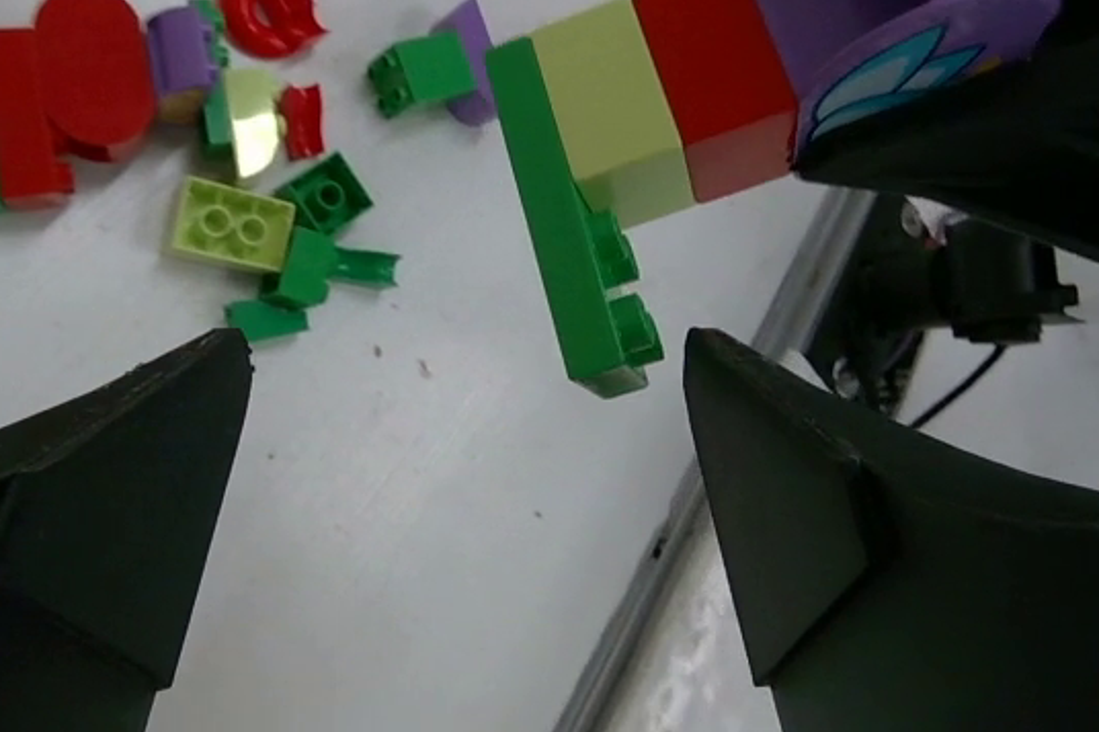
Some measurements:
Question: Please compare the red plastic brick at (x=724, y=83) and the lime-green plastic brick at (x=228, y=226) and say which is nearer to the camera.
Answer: The red plastic brick, it seems.

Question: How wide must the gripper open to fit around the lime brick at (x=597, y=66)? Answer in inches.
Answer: I'd put it at 0.7 inches.

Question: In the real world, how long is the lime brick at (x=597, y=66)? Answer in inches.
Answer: I'd put the lime brick at (x=597, y=66) at 1.6 inches.

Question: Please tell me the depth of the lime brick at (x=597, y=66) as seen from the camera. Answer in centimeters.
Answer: Looks like 13.5 centimeters.

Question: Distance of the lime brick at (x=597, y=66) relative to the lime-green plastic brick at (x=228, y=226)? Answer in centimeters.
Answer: It comes to 24.5 centimeters.

